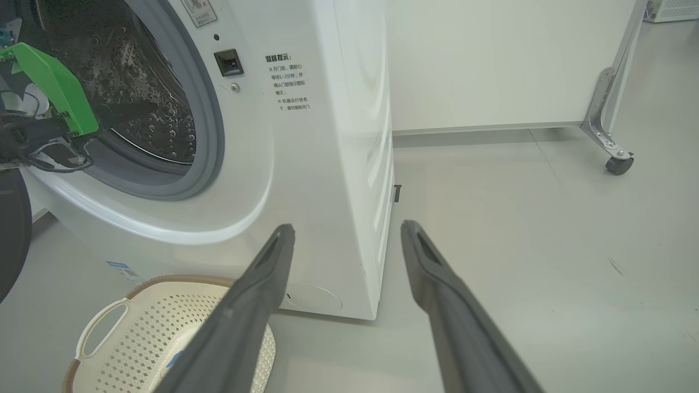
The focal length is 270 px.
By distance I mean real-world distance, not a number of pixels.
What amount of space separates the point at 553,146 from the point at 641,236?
37.8cm

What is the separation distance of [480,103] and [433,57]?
0.666ft

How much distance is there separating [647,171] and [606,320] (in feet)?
1.711

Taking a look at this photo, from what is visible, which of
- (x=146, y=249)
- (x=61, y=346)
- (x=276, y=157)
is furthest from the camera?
(x=61, y=346)

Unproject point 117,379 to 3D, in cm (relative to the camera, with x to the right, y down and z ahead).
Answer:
(-41.2, 32.9, 44.2)

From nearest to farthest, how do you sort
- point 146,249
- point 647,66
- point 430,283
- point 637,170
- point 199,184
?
point 430,283 → point 199,184 → point 146,249 → point 637,170 → point 647,66

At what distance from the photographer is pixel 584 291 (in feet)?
1.634

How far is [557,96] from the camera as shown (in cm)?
75.4

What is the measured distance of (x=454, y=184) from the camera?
784mm

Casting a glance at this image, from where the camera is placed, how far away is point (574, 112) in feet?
2.562

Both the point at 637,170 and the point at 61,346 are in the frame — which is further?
the point at 637,170

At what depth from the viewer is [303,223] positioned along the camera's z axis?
0.338 metres

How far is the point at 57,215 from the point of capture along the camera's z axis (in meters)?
0.467

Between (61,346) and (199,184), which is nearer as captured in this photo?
(199,184)

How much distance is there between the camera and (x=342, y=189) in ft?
0.956

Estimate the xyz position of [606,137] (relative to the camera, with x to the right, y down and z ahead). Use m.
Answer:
(0.721, -0.155, 0.731)

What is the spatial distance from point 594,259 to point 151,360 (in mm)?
922

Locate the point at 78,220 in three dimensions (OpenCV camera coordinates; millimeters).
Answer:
(-490, 51, 458)

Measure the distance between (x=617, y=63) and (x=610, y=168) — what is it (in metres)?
0.280

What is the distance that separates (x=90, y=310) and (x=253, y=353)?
84.8cm

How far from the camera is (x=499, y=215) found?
67.4 centimetres

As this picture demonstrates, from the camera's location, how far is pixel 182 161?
449 mm

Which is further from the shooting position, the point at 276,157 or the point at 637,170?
the point at 637,170
